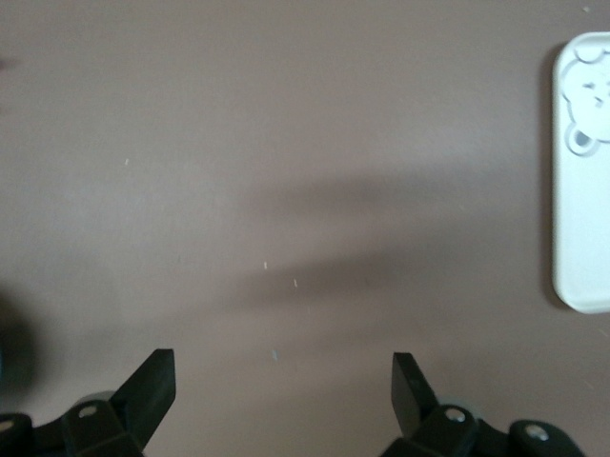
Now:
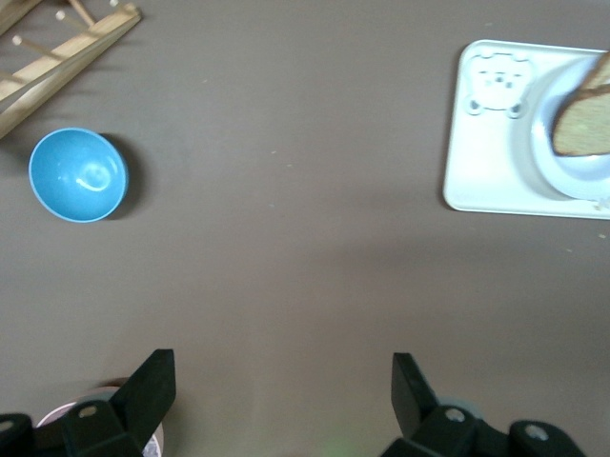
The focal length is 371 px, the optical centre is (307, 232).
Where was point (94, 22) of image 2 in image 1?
out of view
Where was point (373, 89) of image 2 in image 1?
[419, 137]
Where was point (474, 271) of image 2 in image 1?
out of view
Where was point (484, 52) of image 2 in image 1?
[587, 54]
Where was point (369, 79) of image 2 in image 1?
[410, 121]
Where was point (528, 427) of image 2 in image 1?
on the gripper
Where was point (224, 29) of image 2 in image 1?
[151, 68]
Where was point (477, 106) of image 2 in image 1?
[587, 139]
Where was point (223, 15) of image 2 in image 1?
[146, 46]
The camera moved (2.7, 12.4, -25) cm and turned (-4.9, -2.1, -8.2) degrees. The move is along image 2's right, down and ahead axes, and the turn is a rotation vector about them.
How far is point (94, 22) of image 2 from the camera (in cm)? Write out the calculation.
Match in image 1: out of view, so can't triangulate
Estimated depth ≈ 53.8 cm
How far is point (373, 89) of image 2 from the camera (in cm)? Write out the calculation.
Match in image 1: (419, 137)
Lens distortion: small
Corrected for the turn = (419, 137) rotated by (4.9, 2.1, 8.2) degrees = (452, 120)
Parallax in x = 452 - 373 = 79 px
Pixels from centre = 452 - 307 = 145 px
Depth = (focal length * move right - pixels from centre * move ahead) / parallax = (371 * 2.7 - 145 * (-25)) / 79 = (1001.7 - (-3625)) / 79 = 4626.7 / 79 = 58.6 cm
